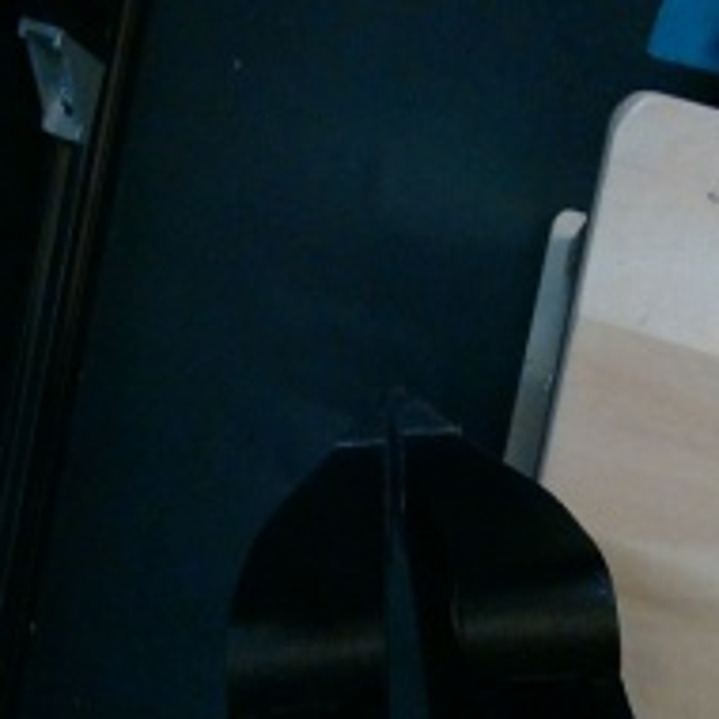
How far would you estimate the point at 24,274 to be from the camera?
0.983 ft

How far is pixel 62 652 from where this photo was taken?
0.32 m

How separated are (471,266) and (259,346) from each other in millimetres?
109

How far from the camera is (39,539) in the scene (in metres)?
0.31

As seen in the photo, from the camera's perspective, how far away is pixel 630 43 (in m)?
0.27

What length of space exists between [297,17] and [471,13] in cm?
8.8

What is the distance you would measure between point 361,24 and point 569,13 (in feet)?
0.33

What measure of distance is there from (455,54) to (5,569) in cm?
29.8

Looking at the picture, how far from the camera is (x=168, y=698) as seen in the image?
303mm

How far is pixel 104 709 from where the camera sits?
0.31 metres

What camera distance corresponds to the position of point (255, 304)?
30.0 centimetres

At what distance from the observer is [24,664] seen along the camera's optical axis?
31.8 centimetres

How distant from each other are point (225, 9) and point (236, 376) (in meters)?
0.14

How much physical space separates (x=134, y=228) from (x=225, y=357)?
72mm

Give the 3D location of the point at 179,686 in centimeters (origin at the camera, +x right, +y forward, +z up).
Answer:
(-9.0, 30.2, -12.3)

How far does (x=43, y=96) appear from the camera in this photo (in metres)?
0.29

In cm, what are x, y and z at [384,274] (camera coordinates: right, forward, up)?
(1.2, 28.9, 3.1)

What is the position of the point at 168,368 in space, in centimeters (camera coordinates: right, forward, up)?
(-9.8, 30.7, -0.3)
